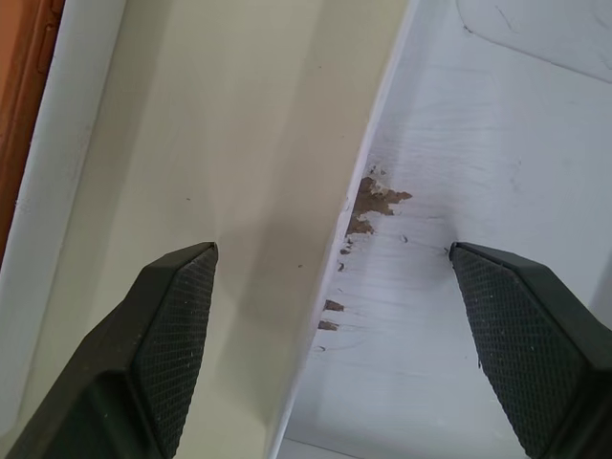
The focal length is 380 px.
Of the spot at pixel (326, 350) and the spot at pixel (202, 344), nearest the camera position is the spot at pixel (202, 344).
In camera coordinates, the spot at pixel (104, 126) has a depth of 0.11 m.
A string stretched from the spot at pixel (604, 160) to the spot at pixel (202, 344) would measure 0.12 m.
